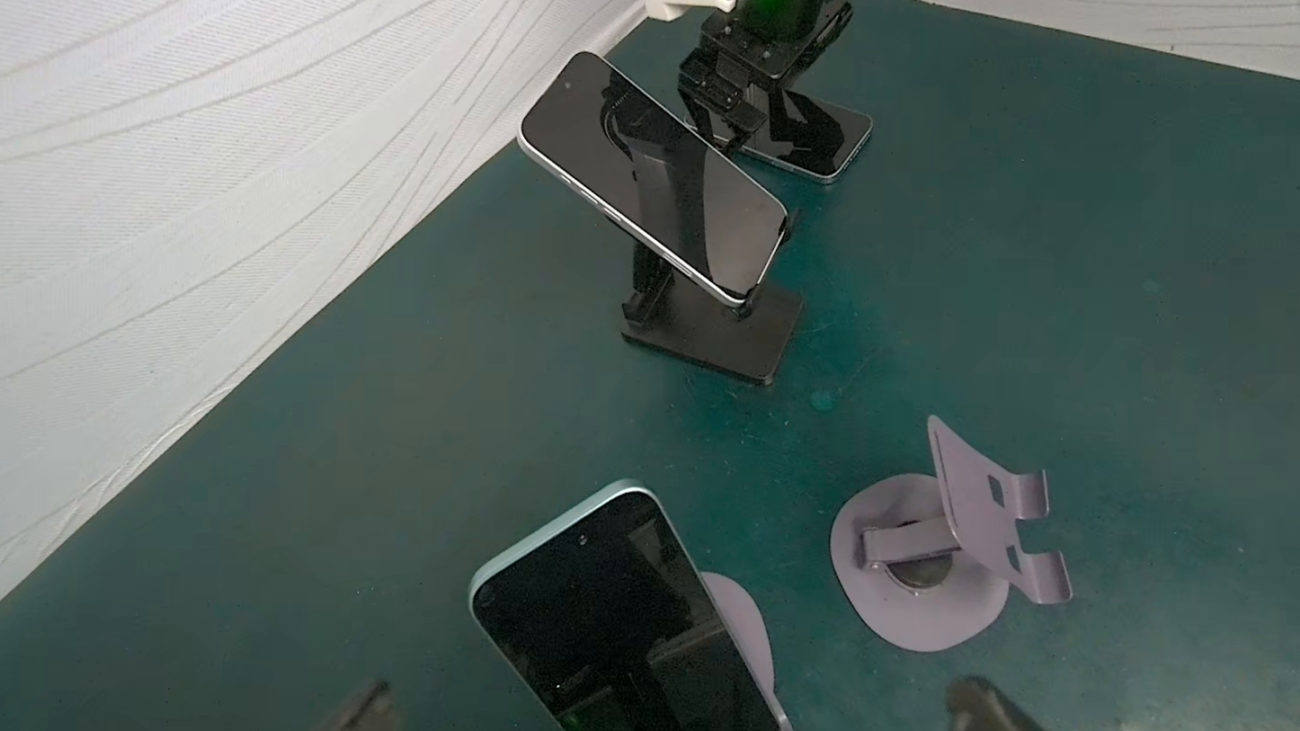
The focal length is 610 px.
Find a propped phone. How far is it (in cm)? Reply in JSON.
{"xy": [626, 649], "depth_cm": 22.1}
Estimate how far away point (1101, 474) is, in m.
0.320
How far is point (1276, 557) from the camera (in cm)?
28.6
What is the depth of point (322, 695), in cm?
34.4
